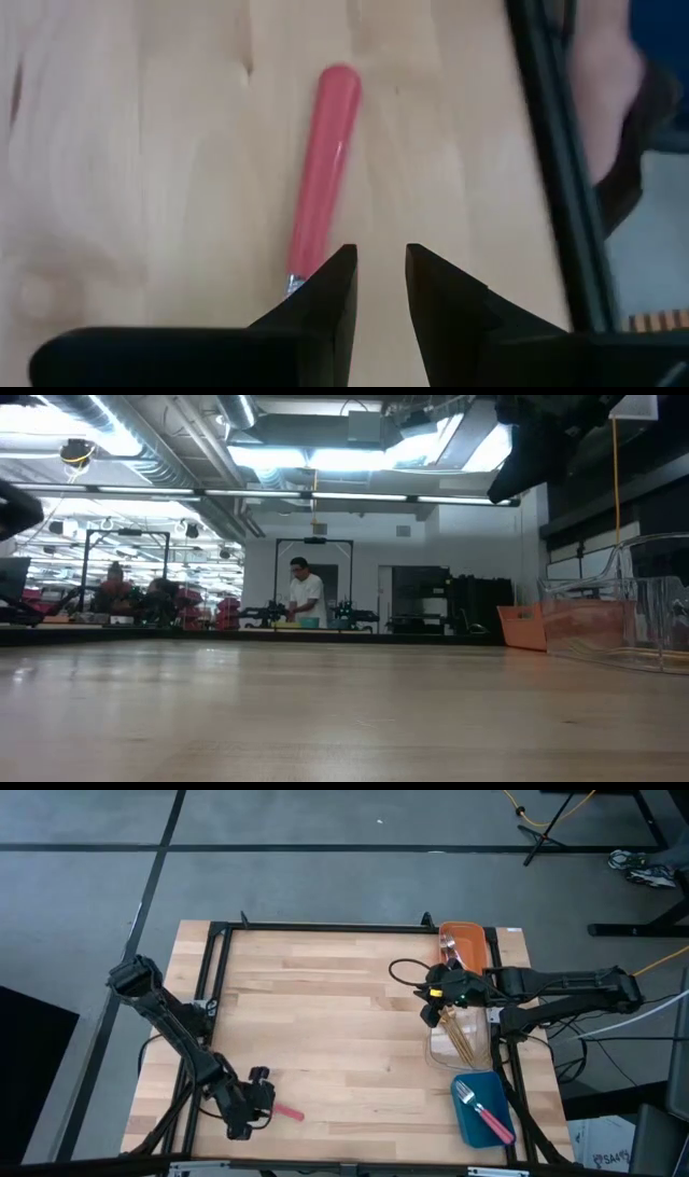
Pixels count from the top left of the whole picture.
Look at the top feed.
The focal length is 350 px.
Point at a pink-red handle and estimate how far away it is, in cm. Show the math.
Position in the image: (322, 171)
Endpoints: (301, 177), (340, 184)
Apparent size = sqrt((340 - 301)^2 + (184 - 177)^2) = 40 px
True size: about 1.8 cm
Distance from the camera = focal length * true size / apparent size = 350 * 1.8 / 40 = 15.8 cm
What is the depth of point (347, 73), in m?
0.166
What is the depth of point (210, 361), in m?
0.036
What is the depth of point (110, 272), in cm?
13.5
